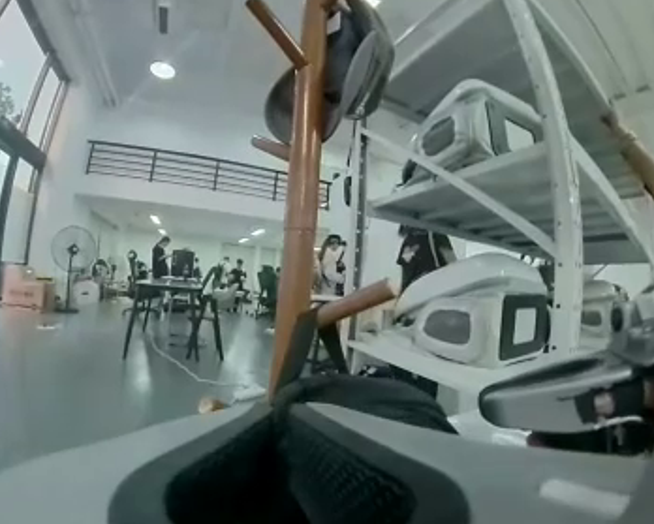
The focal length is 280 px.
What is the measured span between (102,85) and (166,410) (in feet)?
19.963

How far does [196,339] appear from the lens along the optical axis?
262.1cm

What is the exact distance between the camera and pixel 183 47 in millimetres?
3716

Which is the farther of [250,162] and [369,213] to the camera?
[250,162]

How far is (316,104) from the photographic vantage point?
279 millimetres

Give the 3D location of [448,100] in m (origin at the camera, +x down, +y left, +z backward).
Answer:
(-0.381, -0.296, -0.615)

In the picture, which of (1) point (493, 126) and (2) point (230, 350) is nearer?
(1) point (493, 126)

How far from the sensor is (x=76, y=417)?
44.71 inches

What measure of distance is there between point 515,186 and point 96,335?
3.800m

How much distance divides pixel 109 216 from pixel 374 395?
6269 millimetres

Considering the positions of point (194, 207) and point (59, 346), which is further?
point (194, 207)

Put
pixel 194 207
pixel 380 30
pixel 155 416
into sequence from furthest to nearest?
pixel 194 207 → pixel 155 416 → pixel 380 30

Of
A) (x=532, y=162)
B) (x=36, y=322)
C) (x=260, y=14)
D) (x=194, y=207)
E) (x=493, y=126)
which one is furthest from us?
(x=194, y=207)

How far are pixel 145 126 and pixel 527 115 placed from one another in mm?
6549

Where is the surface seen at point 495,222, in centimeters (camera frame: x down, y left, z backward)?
(-14.3, -61.2, -97.9)

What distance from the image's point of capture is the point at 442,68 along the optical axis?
0.772 meters

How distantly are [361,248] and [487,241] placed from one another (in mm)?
687

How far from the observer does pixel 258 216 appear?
19.820 ft

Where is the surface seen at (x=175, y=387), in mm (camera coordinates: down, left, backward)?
(964, 1121, -1846)

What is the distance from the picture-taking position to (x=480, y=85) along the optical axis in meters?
0.560

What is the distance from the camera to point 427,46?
0.694 meters

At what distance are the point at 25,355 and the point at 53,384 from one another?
68.3cm

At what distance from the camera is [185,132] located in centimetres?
534.8
